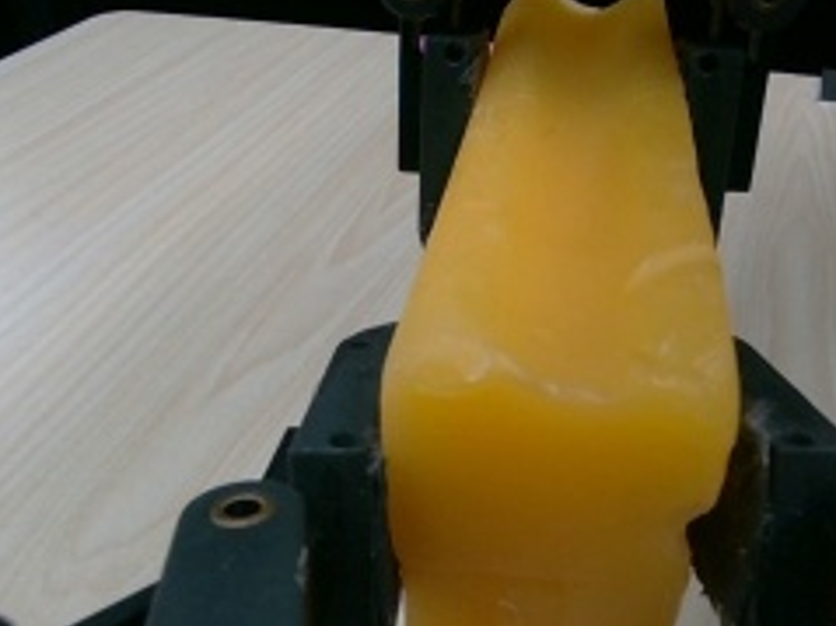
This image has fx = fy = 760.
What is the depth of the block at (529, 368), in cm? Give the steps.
Real span ≈ 3.2 cm
Edge pixels: (386, 368), (736, 368)
Span in pixels = 736 - 386 = 350 px
Distance from the camera = focal length · real span / span in pixels = 760 · 3.2 / 350 = 6.9 cm
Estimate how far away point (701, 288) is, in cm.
7.6
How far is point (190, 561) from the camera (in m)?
0.062
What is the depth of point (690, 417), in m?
0.067
